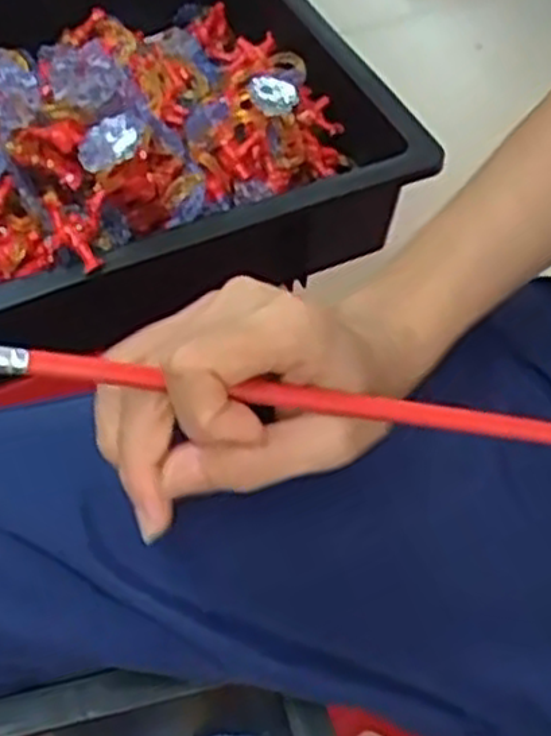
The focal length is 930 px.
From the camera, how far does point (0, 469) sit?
13.57 inches

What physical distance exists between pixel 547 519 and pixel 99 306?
26.8 cm

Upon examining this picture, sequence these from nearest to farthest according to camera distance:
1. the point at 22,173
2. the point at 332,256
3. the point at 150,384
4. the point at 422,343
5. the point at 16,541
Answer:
the point at 150,384, the point at 16,541, the point at 422,343, the point at 22,173, the point at 332,256

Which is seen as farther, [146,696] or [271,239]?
[271,239]

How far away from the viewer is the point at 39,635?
0.345 meters

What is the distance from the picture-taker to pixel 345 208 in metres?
0.563

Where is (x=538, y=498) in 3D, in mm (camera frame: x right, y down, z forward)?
(106, 52, 387)

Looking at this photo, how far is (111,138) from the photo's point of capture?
497 mm

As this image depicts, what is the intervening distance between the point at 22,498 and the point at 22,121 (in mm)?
264

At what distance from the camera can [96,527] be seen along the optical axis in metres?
0.338

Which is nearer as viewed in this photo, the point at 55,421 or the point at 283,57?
the point at 55,421

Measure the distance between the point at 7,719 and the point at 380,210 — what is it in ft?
1.184

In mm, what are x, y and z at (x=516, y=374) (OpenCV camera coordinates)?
(102, 2, 403)

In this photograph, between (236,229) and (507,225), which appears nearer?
(507,225)

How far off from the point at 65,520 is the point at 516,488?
0.180m

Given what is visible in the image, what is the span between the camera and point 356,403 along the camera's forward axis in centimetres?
31.7

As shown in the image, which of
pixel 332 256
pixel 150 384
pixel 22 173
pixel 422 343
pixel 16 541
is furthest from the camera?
pixel 332 256

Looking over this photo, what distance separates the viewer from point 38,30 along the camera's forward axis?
73.7 cm

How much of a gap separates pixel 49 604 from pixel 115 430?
8.0 centimetres

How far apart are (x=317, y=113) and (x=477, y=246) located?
305 millimetres

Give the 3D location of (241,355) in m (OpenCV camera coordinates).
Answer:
(-0.010, -0.004, 0.287)

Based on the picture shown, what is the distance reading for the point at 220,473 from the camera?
30.4 cm

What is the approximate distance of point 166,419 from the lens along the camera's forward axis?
299 mm
